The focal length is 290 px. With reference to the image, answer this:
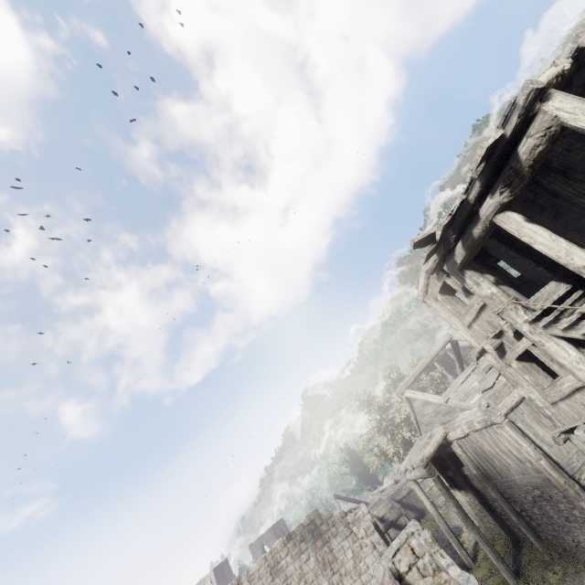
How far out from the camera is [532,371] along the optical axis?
835 centimetres

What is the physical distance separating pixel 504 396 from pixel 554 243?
29.0ft

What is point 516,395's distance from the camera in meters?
12.1

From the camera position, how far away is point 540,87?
493cm

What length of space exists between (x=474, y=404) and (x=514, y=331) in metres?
6.40

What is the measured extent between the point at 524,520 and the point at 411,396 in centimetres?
672

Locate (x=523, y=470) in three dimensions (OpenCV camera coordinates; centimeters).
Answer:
(922, 710, 1168)

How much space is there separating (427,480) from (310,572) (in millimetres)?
18631

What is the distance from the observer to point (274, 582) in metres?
16.2

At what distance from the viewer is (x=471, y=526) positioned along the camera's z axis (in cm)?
1349

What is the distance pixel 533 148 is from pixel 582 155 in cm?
242

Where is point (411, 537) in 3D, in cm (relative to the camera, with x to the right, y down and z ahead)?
(239, 492, 587)

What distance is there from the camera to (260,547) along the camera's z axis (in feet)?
181

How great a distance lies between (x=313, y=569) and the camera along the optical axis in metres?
16.4

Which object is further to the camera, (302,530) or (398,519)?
(398,519)

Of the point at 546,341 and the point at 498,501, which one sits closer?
the point at 546,341

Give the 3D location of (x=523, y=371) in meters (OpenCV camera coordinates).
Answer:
(6.67, 2.28, 8.45)

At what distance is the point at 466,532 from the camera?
19516 millimetres

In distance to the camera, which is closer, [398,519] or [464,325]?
[464,325]

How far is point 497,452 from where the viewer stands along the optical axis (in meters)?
12.5

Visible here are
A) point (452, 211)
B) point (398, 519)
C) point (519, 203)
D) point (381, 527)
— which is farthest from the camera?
point (398, 519)

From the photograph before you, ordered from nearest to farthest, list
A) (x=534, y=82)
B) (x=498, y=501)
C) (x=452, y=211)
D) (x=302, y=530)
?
(x=534, y=82) → (x=452, y=211) → (x=498, y=501) → (x=302, y=530)

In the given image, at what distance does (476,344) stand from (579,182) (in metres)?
5.11
